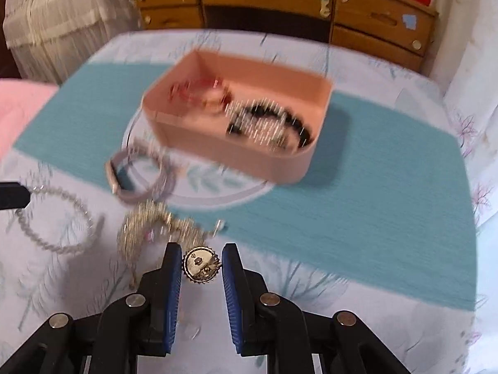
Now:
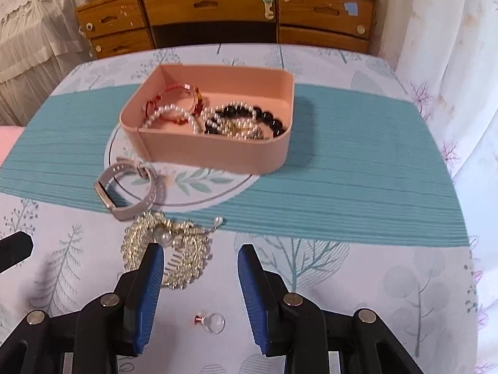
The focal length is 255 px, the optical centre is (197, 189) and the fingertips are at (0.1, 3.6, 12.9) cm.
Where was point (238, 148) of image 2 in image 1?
[258, 152]
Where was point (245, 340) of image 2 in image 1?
[214, 351]
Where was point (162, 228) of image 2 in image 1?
[161, 221]
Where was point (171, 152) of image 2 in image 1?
[188, 142]
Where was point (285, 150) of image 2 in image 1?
[307, 163]
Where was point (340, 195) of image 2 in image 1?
[353, 223]
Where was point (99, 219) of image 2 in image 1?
[104, 199]
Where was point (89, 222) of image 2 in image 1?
[94, 200]
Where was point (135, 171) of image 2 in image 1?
[148, 157]
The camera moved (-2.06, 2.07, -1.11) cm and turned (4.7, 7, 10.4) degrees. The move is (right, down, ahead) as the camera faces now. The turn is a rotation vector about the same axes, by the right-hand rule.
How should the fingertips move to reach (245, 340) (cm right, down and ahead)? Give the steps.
In image 1: (214, 351)
Lens distortion: too large to triangulate
Estimated depth ≈ 17.5 cm
Right of the camera ≈ 3.8 cm
Down from the camera ≈ 12.0 cm
Offset = (right, down, depth) - fingertips = (3.8, 12.0, 17.5) - (0.1, 3.6, 12.9) = (3.7, 8.4, 4.6) cm
Would the fingertips close on that exact spot? no
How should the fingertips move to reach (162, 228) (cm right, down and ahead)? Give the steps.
In image 1: (161, 221)
Lens distortion: small
Without the rotation = (161, 221) rotated by (-4.7, -7, -10.4) degrees = (137, 253)
Parallax in x = 137 - 162 = -25 px
Pixels from centre = 137 - 197 = -60 px
Depth = (focal length · move right - pixels from centre · move ahead) / parallax = (255 · (-2.06) - (-60) · (-1.11)) / (-25) = (-525.3 - 66.6) / (-25) = -591.9 / (-25) = 23.7 cm
Right of the camera = (x - centre x) · depth / focal length = (162 - 197) · 23.7 / 255 = -3.3 cm
Down from the camera = (y - centre y) · depth / focal length = (228 - 189) · 23.7 / 255 = 3.6 cm
Offset = (right, down, depth) - fingertips = (-3.3, 3.6, 23.7) - (0.1, 3.6, 12.9) = (-3.4, 0.0, 10.8) cm
Would the fingertips close on that exact spot? no
